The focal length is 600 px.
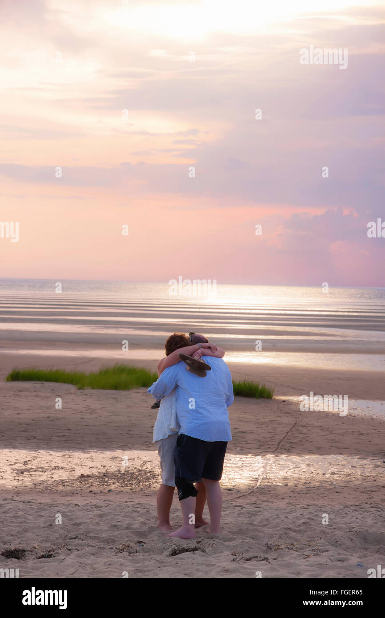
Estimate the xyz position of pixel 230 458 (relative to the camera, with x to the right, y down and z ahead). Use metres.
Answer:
(0.61, 2.39, 9.54)

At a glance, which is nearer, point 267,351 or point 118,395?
point 118,395

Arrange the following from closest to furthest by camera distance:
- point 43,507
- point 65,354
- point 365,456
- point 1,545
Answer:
point 1,545 < point 43,507 < point 365,456 < point 65,354

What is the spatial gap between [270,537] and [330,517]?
961mm

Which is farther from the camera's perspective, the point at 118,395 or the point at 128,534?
the point at 118,395

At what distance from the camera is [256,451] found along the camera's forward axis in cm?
1008

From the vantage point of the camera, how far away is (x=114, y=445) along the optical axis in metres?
10.3

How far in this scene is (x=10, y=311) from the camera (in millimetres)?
60219

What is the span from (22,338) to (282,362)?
50.4ft

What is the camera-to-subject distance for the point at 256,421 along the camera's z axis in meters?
12.6

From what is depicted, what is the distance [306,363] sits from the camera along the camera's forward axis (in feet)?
80.0

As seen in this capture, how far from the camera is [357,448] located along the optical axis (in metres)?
10.4

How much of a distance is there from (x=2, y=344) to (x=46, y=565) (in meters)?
25.5

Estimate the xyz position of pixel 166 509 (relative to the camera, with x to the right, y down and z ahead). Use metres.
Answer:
(-0.27, 2.02, 6.00)

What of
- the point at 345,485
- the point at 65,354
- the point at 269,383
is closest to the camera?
the point at 345,485

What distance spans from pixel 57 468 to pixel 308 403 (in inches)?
310

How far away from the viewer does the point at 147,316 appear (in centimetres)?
5706

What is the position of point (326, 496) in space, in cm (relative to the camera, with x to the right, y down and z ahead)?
(171, 238, 757)

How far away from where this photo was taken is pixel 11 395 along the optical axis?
46.3ft

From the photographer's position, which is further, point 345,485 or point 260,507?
point 345,485

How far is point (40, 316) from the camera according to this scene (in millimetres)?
52531

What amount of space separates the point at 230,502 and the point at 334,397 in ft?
30.8

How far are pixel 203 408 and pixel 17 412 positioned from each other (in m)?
7.85
